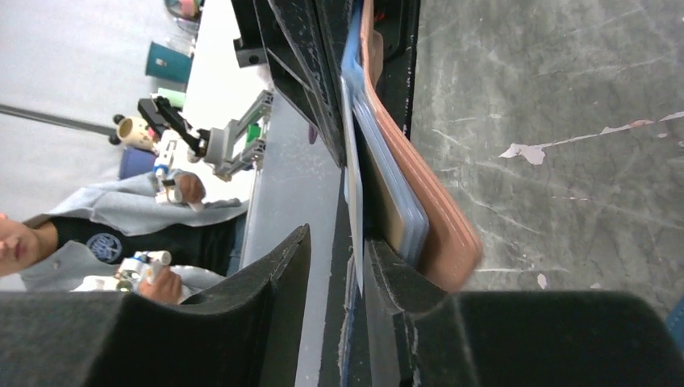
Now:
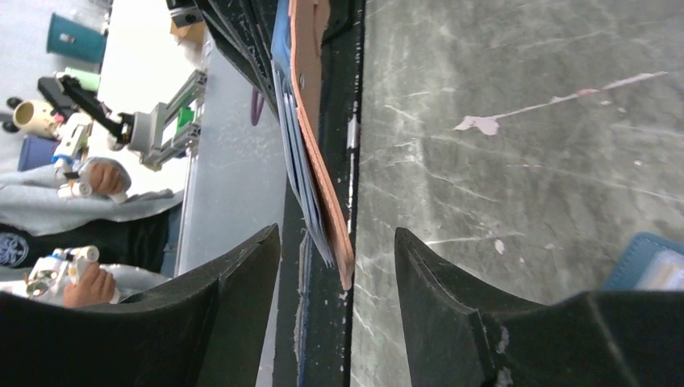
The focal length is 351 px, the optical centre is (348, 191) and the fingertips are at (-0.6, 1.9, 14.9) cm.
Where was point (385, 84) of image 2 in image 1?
[433, 108]
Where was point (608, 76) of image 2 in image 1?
[666, 107]
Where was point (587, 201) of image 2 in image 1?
[639, 240]
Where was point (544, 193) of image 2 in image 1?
[591, 228]
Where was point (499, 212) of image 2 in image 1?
[543, 245]
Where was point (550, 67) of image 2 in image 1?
[602, 95]
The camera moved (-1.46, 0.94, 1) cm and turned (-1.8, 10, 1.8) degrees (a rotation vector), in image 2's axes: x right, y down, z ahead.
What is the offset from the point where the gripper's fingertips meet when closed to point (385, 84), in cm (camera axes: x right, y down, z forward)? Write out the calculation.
Same point in image 1: (433, 108)
Lens distortion: small
Without the rotation = (433, 108) rotated by (1.8, -10, -1.8) degrees = (368, 97)
Disparity in x = 368 - 385 = -17 px
Pixels from centre = 368 - 348 = 20 px
Depth = (focal length * move right - pixels from centre * move ahead) / disparity = (351 * (-1.46) - 20 * 1) / (-17) = (-512.46 - 20) / (-17) = -532.46 / (-17) = 31.3 cm
Right of the camera = (x - centre x) * depth / focal length = (385 - 348) * 31.3 / 351 = 3.3 cm
Down from the camera = (y - centre y) * depth / focal length = (84 - 191) * 31.3 / 351 = -9.5 cm
Offset = (right, down, depth) - fingertips = (3.3, -9.5, 31.3) - (-0.6, 1.9, 14.9) = (3.9, -11.4, 16.4) cm
Between the fingers? no
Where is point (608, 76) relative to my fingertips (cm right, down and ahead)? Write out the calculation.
Same point in image 1: (666, 107)
Lens distortion: small
Without the rotation = (666, 107) rotated by (1.8, -10, -1.8) degrees = (568, 99)
Disparity in x = 568 - 608 = -40 px
Pixels from centre = 568 - 348 = 220 px
Depth = (focal length * move right - pixels from centre * move ahead) / disparity = (351 * (-1.46) - 220 * 1) / (-40) = (-512.46 - 220) / (-40) = -732.46 / (-40) = 18.3 cm
Right of the camera: about 13.8 cm
Down from the camera: about -6.1 cm
Offset = (right, down, depth) - fingertips = (13.8, -6.1, 18.3) - (-0.6, 1.9, 14.9) = (14.4, -8.0, 3.4) cm
Between the fingers? no
